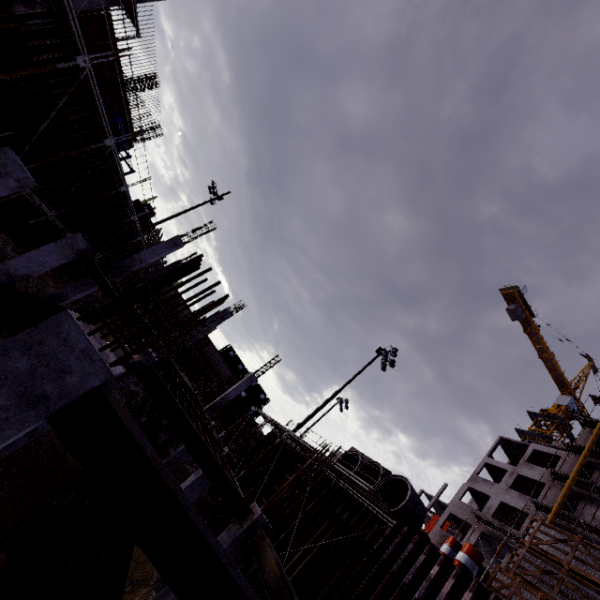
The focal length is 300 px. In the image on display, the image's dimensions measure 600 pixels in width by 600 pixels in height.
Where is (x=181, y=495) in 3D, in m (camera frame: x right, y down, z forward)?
(-1.03, 1.69, 2.60)

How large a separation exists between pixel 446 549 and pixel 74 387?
11858mm

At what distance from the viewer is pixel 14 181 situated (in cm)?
662

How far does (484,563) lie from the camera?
27.1 meters

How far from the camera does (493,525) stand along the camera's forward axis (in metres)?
30.1

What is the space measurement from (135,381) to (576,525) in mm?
44995

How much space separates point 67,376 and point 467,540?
42.3m

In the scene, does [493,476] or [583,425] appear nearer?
[583,425]

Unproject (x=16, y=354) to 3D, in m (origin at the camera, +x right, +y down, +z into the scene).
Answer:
(-2.00, 0.39, 2.12)

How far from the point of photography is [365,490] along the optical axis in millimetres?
10930

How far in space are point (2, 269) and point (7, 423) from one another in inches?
452

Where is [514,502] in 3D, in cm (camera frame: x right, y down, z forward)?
(2285, 2155, 3200)

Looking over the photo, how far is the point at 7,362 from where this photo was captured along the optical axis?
2092mm

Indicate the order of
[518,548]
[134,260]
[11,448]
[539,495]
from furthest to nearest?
[539,495]
[134,260]
[518,548]
[11,448]

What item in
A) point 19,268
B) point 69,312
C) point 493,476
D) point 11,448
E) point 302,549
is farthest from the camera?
point 493,476

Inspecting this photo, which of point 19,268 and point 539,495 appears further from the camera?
point 539,495

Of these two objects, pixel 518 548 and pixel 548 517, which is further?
pixel 548 517

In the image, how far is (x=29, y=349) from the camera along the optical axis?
2150 millimetres

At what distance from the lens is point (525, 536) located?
854cm

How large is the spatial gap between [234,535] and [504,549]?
126 ft

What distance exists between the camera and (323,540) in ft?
36.4

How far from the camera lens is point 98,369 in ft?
7.49

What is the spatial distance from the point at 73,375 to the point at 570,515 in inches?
1579
